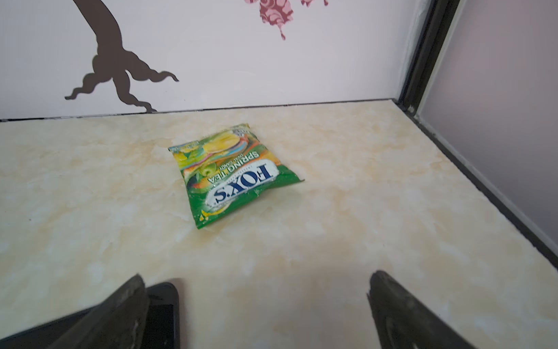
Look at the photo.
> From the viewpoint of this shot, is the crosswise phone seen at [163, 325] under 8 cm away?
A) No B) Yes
A) No
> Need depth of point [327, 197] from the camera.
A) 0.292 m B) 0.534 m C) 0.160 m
A) 0.292 m
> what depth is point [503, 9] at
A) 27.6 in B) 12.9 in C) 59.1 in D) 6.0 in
B) 12.9 in
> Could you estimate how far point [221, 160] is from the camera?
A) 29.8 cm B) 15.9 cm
A) 29.8 cm
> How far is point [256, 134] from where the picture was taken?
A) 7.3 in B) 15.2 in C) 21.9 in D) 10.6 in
B) 15.2 in
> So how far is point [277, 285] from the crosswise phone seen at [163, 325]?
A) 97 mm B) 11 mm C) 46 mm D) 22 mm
A) 97 mm
